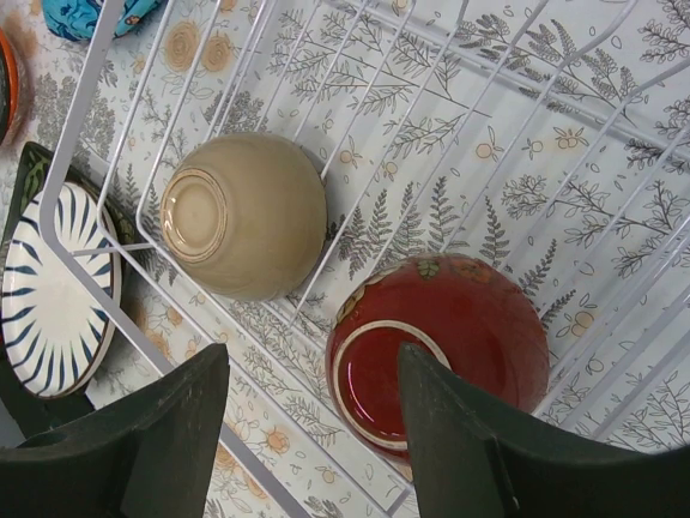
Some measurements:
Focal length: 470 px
Operator: Someone wants to drag the blue patterned cloth at [70, 18] to the red bowl at [451, 305]. Do they drag it right or left in the picture?
Robot: Right.
Operator: When the blue patterned cloth at [70, 18] is the comparison point, does the red bowl at [451, 305] sit closer to the camera or farther from it?
Robot: Closer.
Operator: can you tell me if the blue patterned cloth at [70, 18] is down or up from the red bowl at [451, 305] in the picture?
Robot: Up.
